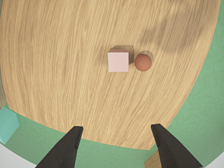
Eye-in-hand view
1. Estimate the camera's range to the block at x=118, y=60.
A) 163mm B) 248mm
B
2. Measure the spot at pixel x=122, y=127 to the block at x=118, y=60, straight line.
A) 63mm B) 128mm C) 257mm
C
3. So how far away from us is the spot at pixel x=35, y=132 in this picture?
A) 1853mm B) 218mm C) 445mm D) 908mm
A
4. What's the depth of the ball at x=142, y=62 in this frame?
A) 249mm B) 117mm
A
5. Camera distance of the spot at pixel x=122, y=127?
A) 396mm B) 204mm
A
6. Compute the depth of the spot at pixel x=199, y=85 in camera coordinates.
A) 1234mm B) 5189mm C) 2530mm
A
7. What's the depth to the spot at pixel x=75, y=11?
A) 50mm B) 241mm C) 84mm D) 143mm
B
8. Find the distance between the spot at pixel x=105, y=124 and the camera.
A) 1574mm B) 786mm C) 392mm D) 196mm
C
